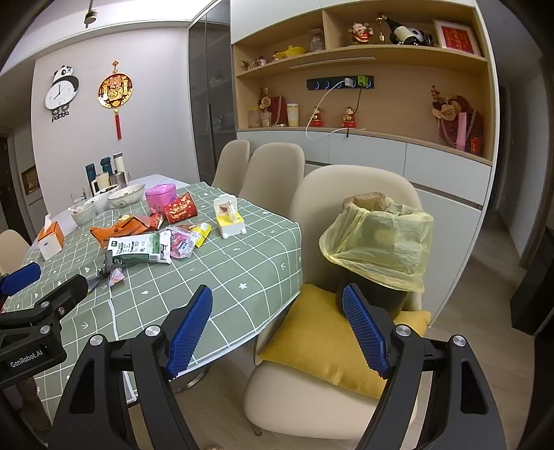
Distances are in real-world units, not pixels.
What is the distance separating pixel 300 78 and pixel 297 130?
522 mm

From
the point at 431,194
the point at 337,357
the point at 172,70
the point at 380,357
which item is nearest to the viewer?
the point at 380,357

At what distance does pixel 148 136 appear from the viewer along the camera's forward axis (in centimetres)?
174.1

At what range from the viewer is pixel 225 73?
135.7 cm

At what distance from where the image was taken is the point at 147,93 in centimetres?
153.1

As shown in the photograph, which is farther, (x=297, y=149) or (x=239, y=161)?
(x=239, y=161)

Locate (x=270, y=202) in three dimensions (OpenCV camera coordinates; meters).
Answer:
(-0.040, -0.169, 1.192)

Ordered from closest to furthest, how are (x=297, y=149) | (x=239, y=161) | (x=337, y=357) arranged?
(x=337, y=357) → (x=297, y=149) → (x=239, y=161)

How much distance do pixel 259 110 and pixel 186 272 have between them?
1.54m

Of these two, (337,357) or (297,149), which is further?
(297,149)

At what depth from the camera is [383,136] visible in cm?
82.3

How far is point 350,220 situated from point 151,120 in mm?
2232

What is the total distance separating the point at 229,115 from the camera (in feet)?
5.05

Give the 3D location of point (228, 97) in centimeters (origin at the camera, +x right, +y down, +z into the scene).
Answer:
(-39.8, -109.4, 145.9)

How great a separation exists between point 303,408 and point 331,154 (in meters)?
1.11

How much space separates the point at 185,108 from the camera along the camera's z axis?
6.221ft

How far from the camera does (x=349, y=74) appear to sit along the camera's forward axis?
3.310 ft

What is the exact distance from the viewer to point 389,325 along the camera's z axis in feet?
0.25

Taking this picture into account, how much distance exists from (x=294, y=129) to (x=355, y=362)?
1195mm

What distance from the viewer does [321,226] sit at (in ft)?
1.88

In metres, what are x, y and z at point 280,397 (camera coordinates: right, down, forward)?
(0.006, 0.412, 0.418)

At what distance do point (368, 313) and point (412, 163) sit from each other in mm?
950

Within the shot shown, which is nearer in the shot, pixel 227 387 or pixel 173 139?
pixel 227 387
